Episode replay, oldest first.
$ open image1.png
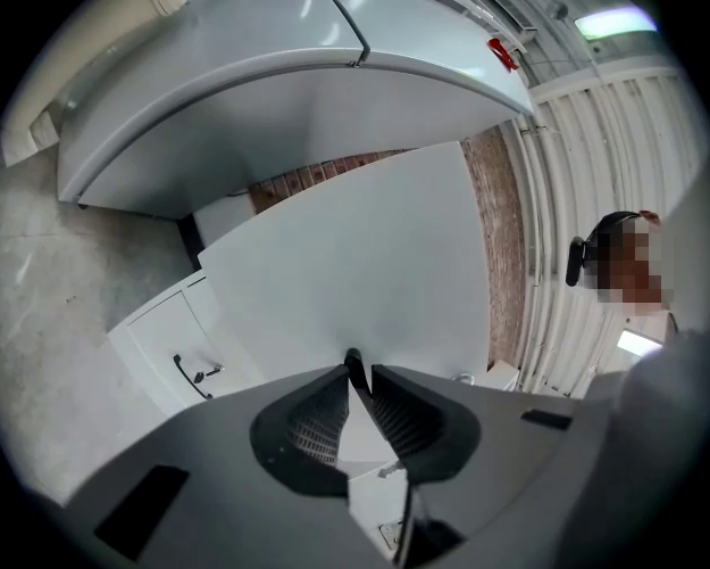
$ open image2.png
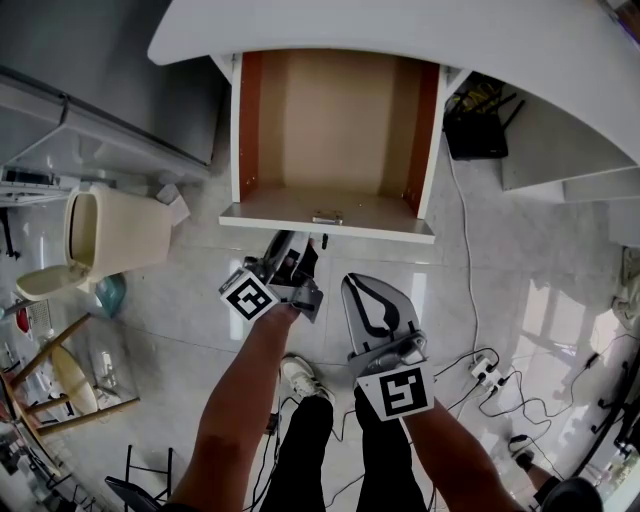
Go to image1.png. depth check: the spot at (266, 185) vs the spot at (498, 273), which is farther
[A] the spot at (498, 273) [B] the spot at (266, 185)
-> A
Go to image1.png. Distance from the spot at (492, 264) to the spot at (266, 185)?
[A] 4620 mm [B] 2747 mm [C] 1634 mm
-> C
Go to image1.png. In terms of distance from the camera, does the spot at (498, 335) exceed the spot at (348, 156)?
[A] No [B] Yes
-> B
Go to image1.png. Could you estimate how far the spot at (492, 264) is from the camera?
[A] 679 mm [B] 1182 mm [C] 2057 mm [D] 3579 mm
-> B
